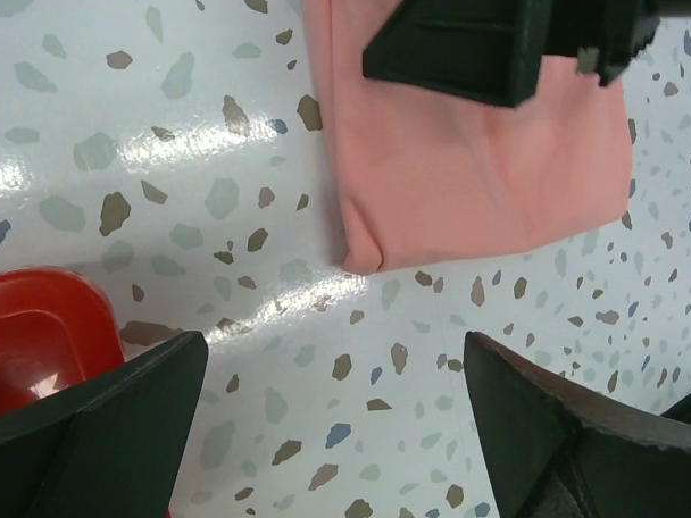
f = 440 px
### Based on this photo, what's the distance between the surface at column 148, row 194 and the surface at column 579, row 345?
Looks like 0.329 meters.

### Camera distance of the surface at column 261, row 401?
Estimated at 0.243 meters.

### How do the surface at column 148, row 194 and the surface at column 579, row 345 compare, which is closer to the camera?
That's the surface at column 148, row 194.

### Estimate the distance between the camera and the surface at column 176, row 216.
It's roughly 0.217 meters from the lens.

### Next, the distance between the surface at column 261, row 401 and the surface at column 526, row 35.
It comes to 0.209 meters.

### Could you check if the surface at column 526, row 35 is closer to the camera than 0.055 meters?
Nope.

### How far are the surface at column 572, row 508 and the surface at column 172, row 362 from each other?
My estimate is 0.099 meters.

